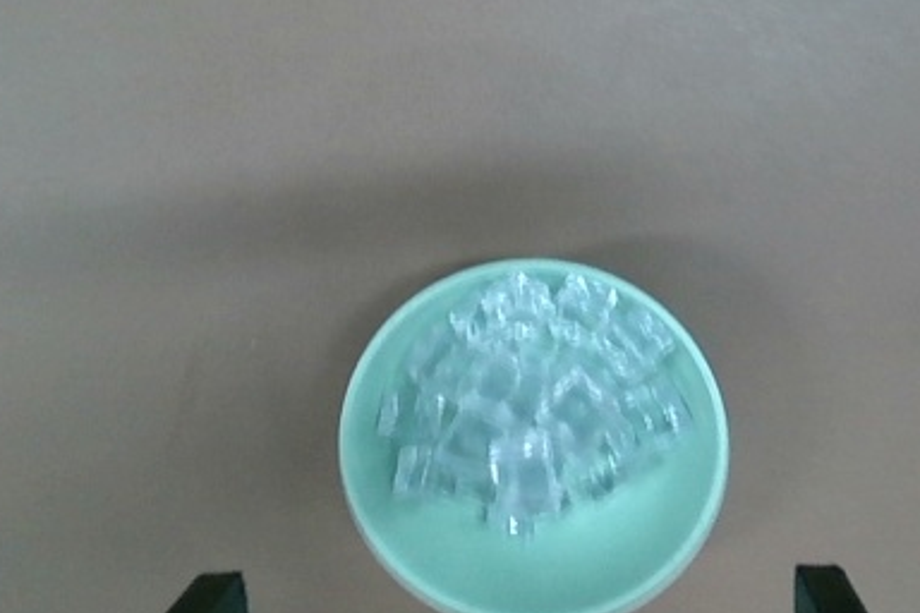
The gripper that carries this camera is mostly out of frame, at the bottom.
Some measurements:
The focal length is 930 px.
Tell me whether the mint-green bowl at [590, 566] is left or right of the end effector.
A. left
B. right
B. right
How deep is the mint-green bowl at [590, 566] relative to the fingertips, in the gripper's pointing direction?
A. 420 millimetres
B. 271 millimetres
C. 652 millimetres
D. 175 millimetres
D. 175 millimetres
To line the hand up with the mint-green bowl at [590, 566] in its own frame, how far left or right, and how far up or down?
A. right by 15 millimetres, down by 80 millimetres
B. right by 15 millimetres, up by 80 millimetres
A. right by 15 millimetres, down by 80 millimetres
